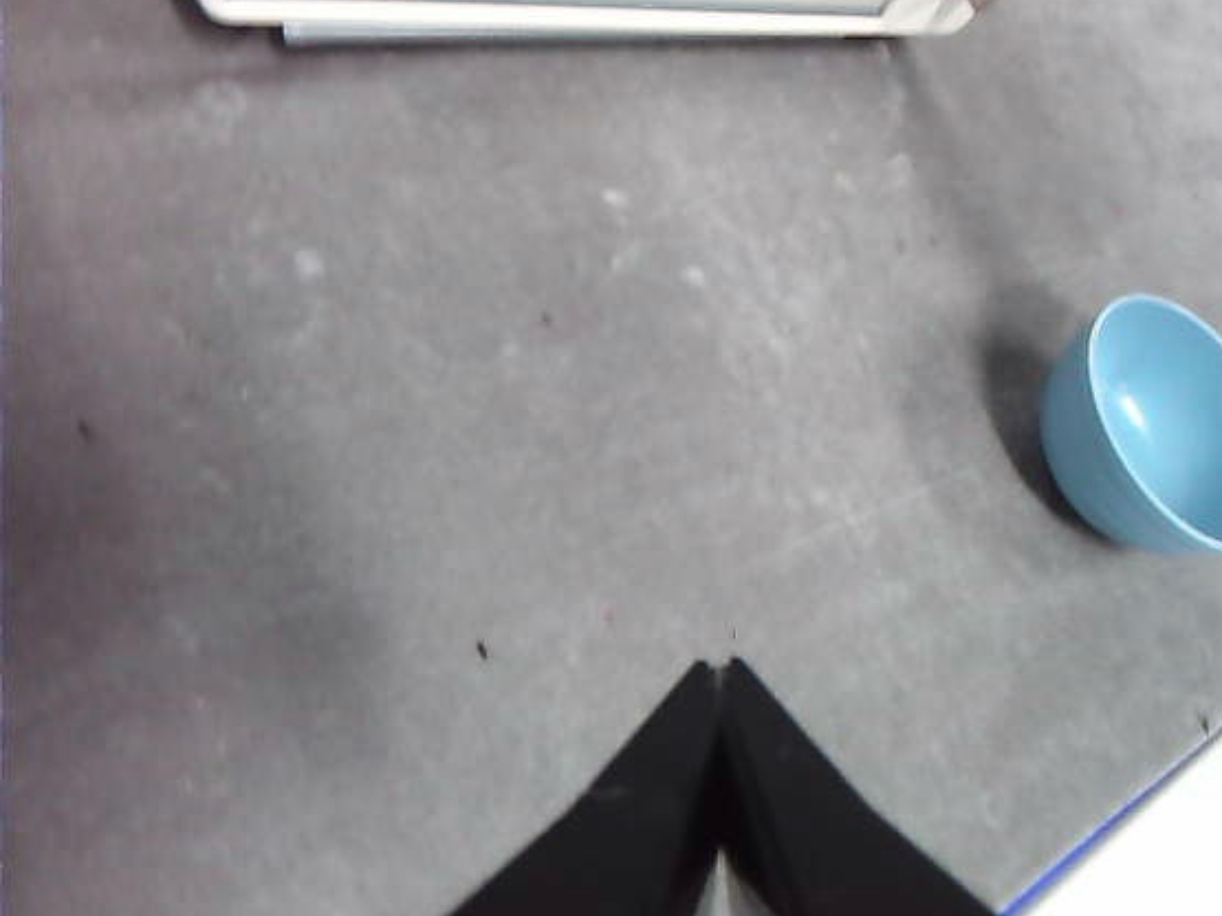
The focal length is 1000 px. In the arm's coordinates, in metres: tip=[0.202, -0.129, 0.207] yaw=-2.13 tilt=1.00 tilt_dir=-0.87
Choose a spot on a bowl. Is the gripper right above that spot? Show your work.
Bowl: pixel (1168, 423)
Going straight down, the gripper lands at: (422, 906)
Gap right in the image: about 0.324 m
Gap up in the image: about 0.233 m
Image right, in the arm's axes = (cos(yaw), sin(yaw)) = (cos(-2.13), sin(-2.13)) = (-0.531, -0.848)
Image up, in the arm's axes = (-sin(yaw), cos(yaw)) = (0.848, -0.531)
Move = gap right * image right + gap up * image up = 0.324 * (-0.531, -0.848) + 0.233 * (0.848, -0.531) = (0.026, -0.398) m
Target = tip + move = (0.202, -0.129) + (0.026, -0.398) = (0.228, -0.527) m
Distance to move = sqrt(0.026^2 + (-0.398)^2) = 0.399 m
Lined up (within 0.02 m)? 0.399 >= 0.02, so no
